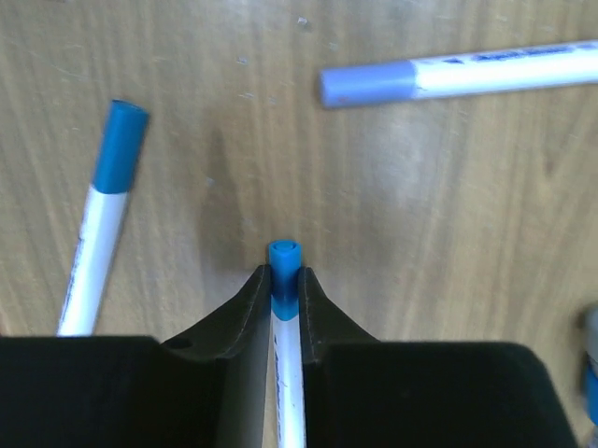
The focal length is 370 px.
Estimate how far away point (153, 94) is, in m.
0.12
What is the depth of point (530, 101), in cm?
13.3
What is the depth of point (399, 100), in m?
0.12
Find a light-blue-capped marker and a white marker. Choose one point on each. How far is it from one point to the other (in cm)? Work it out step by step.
Light-blue-capped marker: pixel (125, 125), depth ≈ 11.9 cm
White marker: pixel (559, 64), depth ≈ 12.0 cm
Gap across the image ≈ 14.5 cm
Depth gap = 12.0 − 11.9 = 0.1 cm
Straight-line distance = √(gap across the image² + depth gap²) = √(14.5² + 0.1²) = 14.5 cm
